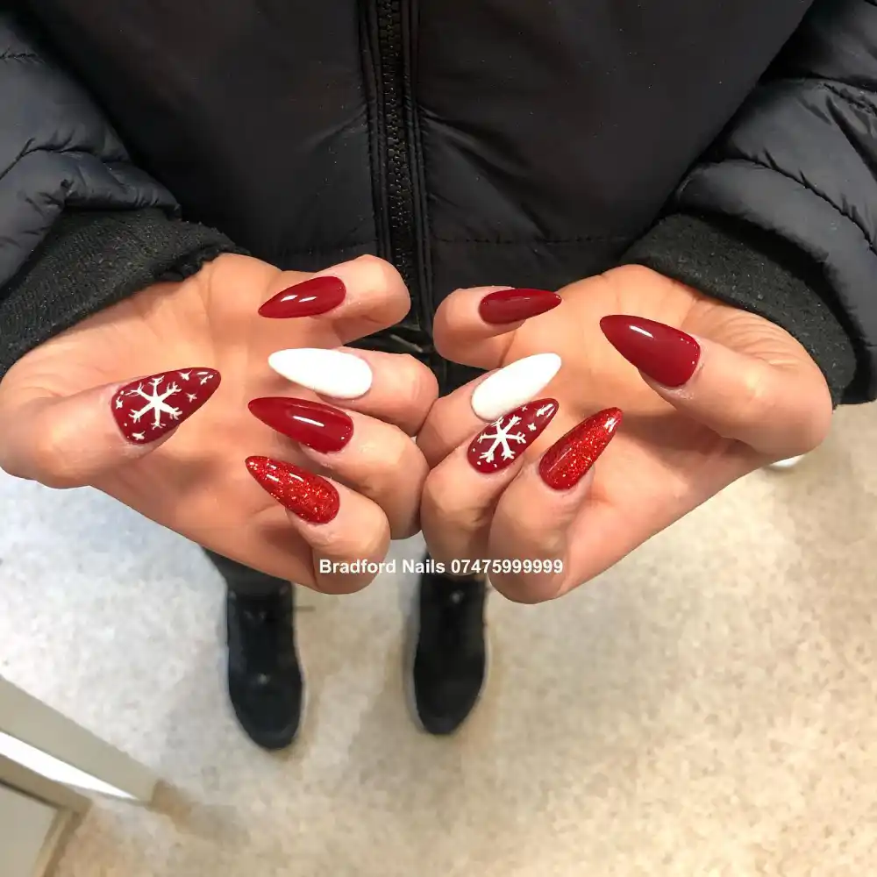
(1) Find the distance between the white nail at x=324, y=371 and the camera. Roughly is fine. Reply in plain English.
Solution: It's roughly 0.34 m from the lens.
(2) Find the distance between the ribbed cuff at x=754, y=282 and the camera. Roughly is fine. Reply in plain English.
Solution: It's roughly 0.35 m from the lens.
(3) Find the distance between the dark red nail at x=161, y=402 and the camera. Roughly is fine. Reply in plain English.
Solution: It's roughly 0.31 m from the lens.
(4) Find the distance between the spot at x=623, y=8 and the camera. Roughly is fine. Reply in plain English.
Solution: It's roughly 0.32 m from the lens.
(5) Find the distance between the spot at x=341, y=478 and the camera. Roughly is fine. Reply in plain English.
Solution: It's roughly 0.33 m from the lens.
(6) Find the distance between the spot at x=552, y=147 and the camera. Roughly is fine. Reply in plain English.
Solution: It's roughly 0.35 m from the lens.
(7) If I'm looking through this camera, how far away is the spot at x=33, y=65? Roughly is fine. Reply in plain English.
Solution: It's about 0.34 m away.
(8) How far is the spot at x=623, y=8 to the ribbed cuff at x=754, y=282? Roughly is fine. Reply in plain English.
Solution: It comes to 0.08 m.
